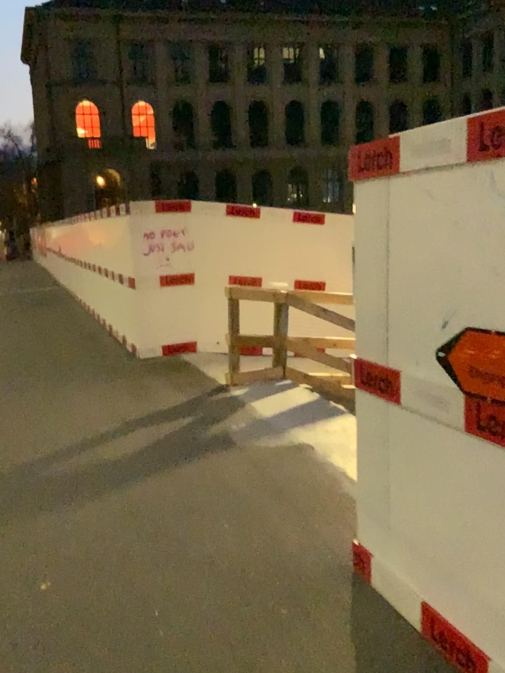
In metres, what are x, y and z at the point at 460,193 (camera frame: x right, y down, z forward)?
(0.75, -0.51, 2.90)

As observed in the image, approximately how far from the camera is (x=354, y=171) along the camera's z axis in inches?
139

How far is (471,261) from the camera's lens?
9.42 feet

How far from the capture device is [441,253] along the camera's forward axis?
307cm

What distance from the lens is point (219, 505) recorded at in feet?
16.2

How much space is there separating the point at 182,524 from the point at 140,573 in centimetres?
62

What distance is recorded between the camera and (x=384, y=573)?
12.0 ft

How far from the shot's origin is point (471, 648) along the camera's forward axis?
305 centimetres

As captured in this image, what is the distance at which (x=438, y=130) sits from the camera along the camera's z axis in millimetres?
2979

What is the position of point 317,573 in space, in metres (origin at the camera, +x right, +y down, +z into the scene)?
(0.33, 1.20, 4.02)

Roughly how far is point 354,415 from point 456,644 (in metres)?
1.16

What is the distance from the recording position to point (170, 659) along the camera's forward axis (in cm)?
328

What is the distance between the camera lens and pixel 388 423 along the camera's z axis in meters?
3.62

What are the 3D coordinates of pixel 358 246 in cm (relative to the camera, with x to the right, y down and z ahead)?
(48, -40, 362)
